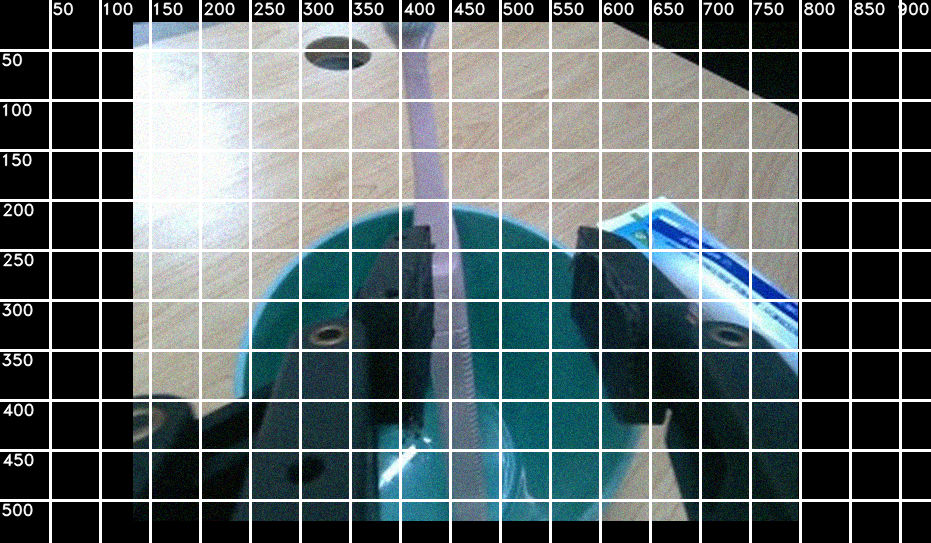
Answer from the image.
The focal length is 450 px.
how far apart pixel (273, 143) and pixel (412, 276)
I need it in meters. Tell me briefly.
Taking depth into account, pixel (273, 143) and pixel (412, 276) are 0.236 meters apart.
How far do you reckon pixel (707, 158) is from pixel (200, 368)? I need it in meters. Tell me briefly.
In the real scene, pixel (707, 158) and pixel (200, 368) are separated by 0.336 meters, point to point.
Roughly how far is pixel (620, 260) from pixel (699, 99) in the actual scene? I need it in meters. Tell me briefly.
Going straight from pixel (620, 260) to pixel (699, 99) covers 0.346 meters.
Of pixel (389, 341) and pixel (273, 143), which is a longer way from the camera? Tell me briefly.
Of pixel (389, 341) and pixel (273, 143), the more distant from the viewpoint is pixel (273, 143).
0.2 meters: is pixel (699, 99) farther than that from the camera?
yes
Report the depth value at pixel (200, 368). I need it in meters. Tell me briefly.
In this image, the depth of pixel (200, 368) is roughly 0.191 meters.
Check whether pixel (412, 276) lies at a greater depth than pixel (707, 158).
no
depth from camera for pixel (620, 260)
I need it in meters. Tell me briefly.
From where the picture was taken, pixel (620, 260) is about 0.090 meters away.
